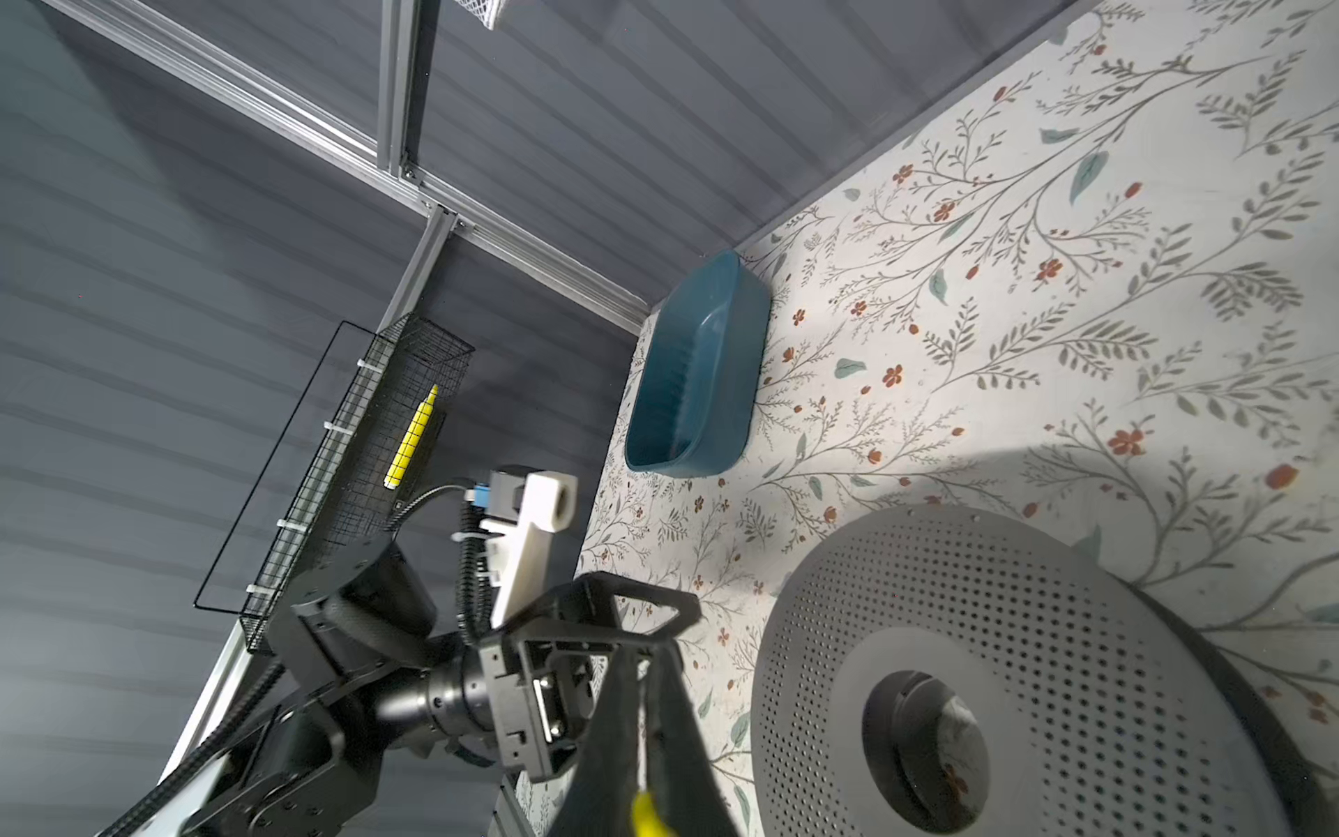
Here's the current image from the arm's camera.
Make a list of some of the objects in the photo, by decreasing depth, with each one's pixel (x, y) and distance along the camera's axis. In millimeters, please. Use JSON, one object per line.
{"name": "black wire basket", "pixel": [369, 460], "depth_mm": 646}
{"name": "blue plastic bin", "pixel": [691, 416], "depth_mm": 590}
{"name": "yellow bottle", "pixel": [413, 433], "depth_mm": 550}
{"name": "gray perforated round disc", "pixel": [1093, 718], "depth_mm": 159}

